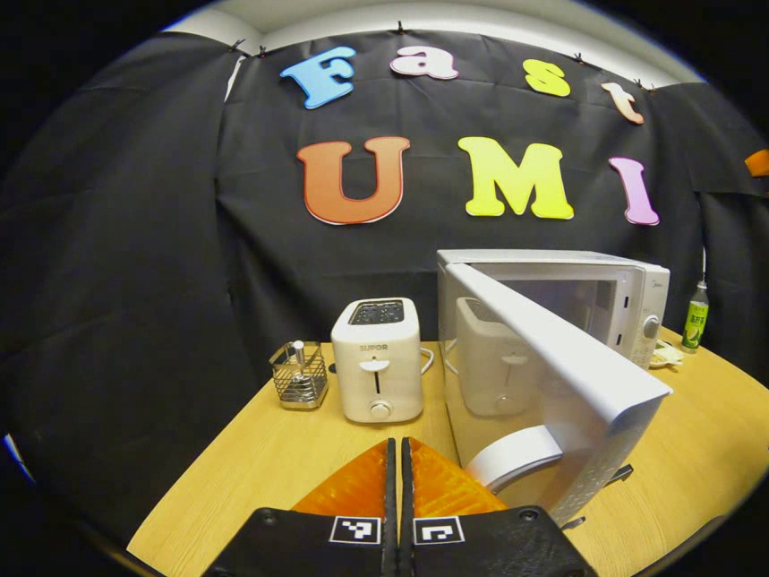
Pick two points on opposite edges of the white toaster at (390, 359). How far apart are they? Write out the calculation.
Real size ≈ 11.2 cm
Opposite edges: (335, 362), (420, 358)
Size in pixels = √((420 - 335)² + (362 - 358)²) = 85 px
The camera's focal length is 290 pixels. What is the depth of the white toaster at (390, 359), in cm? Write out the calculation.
Distance from the camera = focal length × real size / size in pixels = 290 × 11.2 / 85 = 38.2 cm
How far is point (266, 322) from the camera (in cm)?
75.5
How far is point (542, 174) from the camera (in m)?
0.695
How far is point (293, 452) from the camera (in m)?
0.325
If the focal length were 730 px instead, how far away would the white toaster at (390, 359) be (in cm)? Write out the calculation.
Distance from the camera = focal length × real size / size in pixels = 730 × 11.2 / 85 = 96.2 cm
